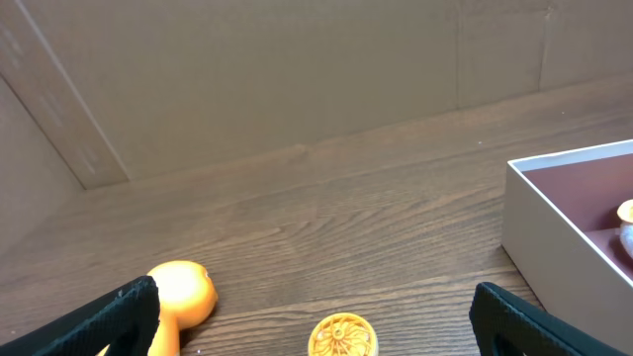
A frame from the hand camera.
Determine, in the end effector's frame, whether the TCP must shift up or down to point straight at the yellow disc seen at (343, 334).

Down

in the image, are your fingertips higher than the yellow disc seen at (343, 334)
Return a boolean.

True

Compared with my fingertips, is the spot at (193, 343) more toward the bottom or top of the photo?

Bottom

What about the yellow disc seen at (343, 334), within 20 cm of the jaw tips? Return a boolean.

True

